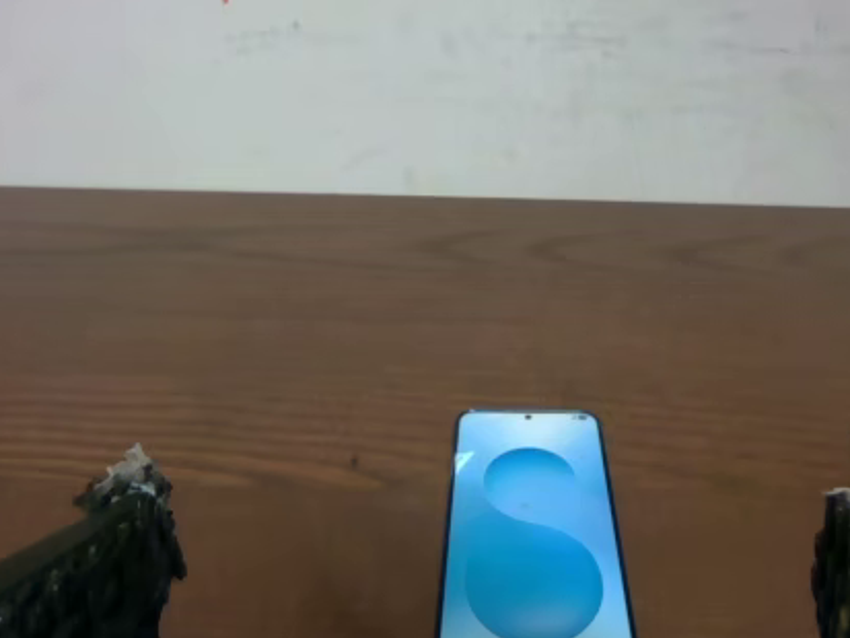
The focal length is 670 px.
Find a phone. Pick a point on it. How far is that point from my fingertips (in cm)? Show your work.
Where the fingertips would meet: at (498, 539), depth ~ 9.5 cm
Phone: at (534, 612), depth ~ 25.7 cm
Forward = object depth - fingertip depth = 25.7 - 9.5 = 16.2 cm
Right of the fingertips ~ 1.2 cm
Down from the fingertips ~ 8.6 cm
Total distance = sqrt(forward**2 + right**2 + down**2) = sqrt(16.2**2 + 1.2**2 + 8.6**2) = 18.4 cm
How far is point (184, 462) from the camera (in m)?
0.33
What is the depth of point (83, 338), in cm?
41.7
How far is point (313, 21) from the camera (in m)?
0.54
